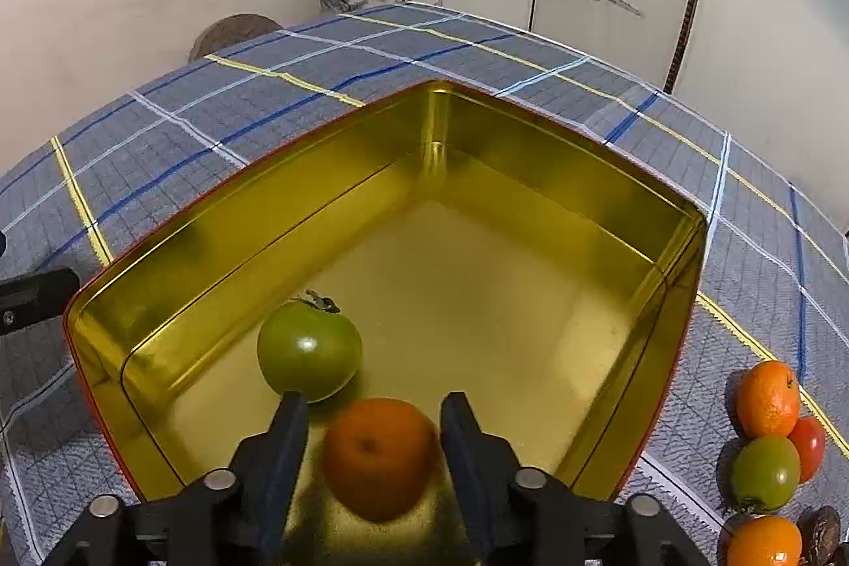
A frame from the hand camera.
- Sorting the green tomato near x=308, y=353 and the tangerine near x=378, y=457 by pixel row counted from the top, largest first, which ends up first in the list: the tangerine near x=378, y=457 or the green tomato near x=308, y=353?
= the tangerine
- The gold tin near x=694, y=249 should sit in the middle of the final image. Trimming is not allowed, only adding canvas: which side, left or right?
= right
